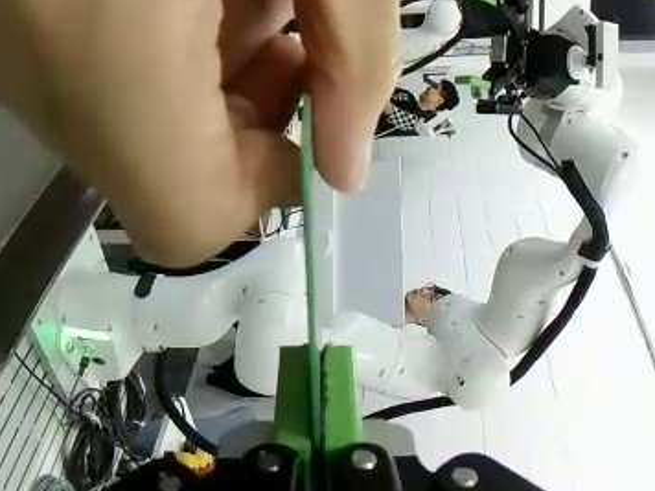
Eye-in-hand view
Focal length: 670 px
point (516, 48) depth (cm) ... 72
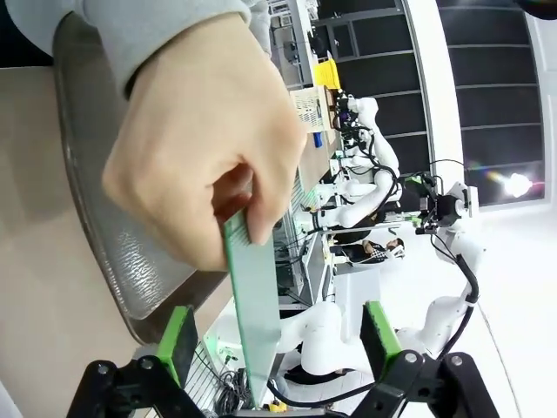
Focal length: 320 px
point (43, 108) depth (cm) ... 33
